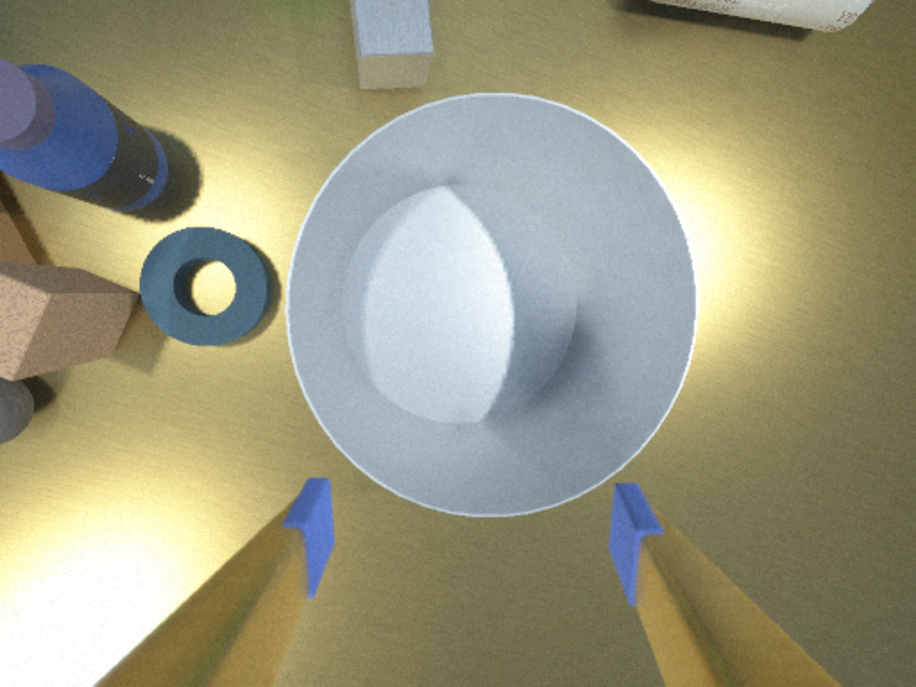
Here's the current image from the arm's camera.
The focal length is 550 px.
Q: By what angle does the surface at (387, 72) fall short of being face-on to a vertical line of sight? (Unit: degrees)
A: 90
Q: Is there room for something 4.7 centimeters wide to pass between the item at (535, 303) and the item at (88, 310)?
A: Yes.
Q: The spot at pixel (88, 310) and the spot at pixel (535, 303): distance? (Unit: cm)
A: 24.0
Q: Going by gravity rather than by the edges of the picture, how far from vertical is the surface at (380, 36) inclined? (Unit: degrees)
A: 90
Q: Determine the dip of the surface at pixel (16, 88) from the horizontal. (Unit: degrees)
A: 0
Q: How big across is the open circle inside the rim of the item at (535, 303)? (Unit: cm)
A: 18.2
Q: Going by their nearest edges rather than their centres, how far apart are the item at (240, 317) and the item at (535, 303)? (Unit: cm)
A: 3.5
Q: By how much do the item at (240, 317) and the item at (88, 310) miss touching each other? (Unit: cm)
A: 0.7
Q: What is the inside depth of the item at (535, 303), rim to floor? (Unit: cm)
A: 10.1
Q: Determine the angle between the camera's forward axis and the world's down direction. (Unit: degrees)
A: 11
